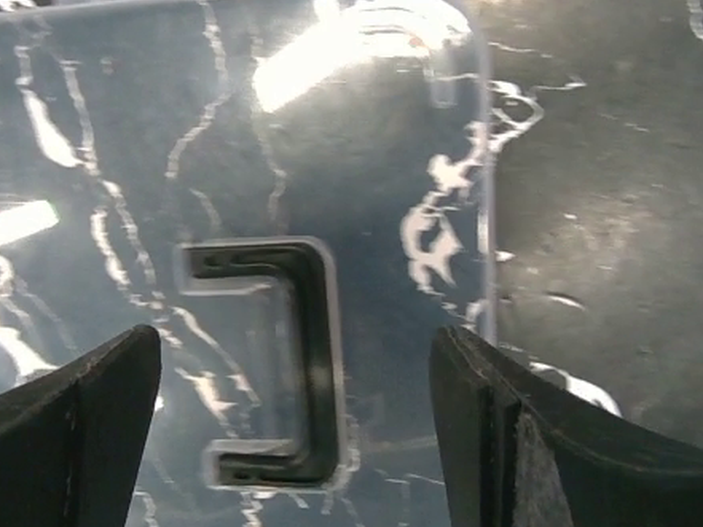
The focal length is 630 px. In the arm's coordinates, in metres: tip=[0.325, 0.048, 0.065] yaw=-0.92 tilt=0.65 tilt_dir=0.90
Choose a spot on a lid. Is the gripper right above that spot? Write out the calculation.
Lid: pixel (243, 169)
Going straight down, the gripper lands at: (328, 278)
Gap right in the image: about -0.027 m
Gap up in the image: about 0.033 m
Image right, in the arm's axes = (cos(yaw), sin(yaw)) = (cos(-0.92), sin(-0.92)) = (0.606, -0.796)
Image up, in the arm's axes = (-sin(yaw), cos(yaw)) = (0.796, 0.606)
Move = gap right * image right + gap up * image up = -0.027 * (0.606, -0.796) + 0.033 * (0.796, 0.606) = (0.010, 0.041) m
Target = tip + move = (0.325, 0.048) + (0.010, 0.041) = (0.335, 0.089) m
Distance to move = sqrt(0.010^2 + 0.041^2) = 0.042 m
Lined up (within 0.02 m)? 0.042 >= 0.02, so no
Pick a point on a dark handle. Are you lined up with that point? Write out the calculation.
Dark handle: pixel (306, 464)
Going straight down, the gripper lands at: (328, 278)
Gap right in the image: about -0.006 m
Gap up in the image: about -0.064 m
Image right, in the arm's axes = (cos(yaw), sin(yaw)) = (cos(-0.92), sin(-0.92)) = (0.606, -0.796)
Image up, in the arm's axes = (-sin(yaw), cos(yaw)) = (0.796, 0.606)
Move = gap right * image right + gap up * image up = -0.006 * (0.606, -0.796) + (-0.064) * (0.796, 0.606) = (-0.055, -0.034) m
Target = tip + move = (0.325, 0.048) + (-0.055, -0.034) = (0.270, 0.014) m
Distance to move = sqrt((-0.055)^2 + (-0.034)^2) = 0.065 m
Lined up (within 0.02 m)? 0.065 >= 0.02, so no
